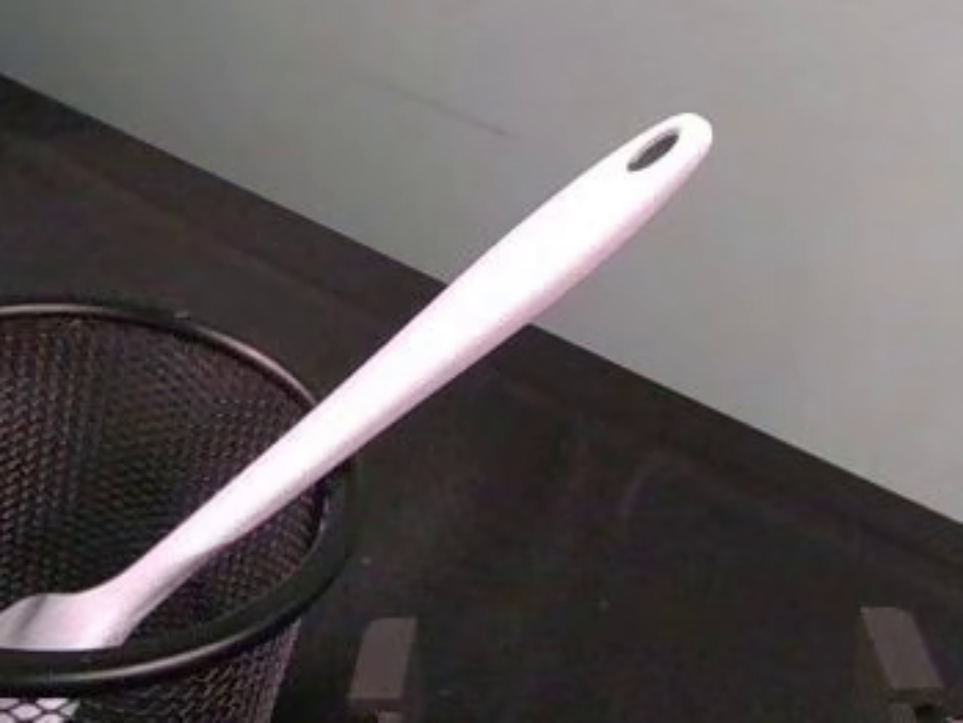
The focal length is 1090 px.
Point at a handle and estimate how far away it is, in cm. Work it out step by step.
Location: (550, 252)
Endpoints: (124, 606), (705, 122)
Size in pixels = √((705 - 124)² + (606 - 122)²) = 756 px
Actual size ≈ 13.6 cm
Depth = focal length · actual size / size in pixels = 1090 · 13.6 / 756 = 19.6 cm
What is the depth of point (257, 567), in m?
0.21
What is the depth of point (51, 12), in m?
0.83
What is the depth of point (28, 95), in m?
0.47
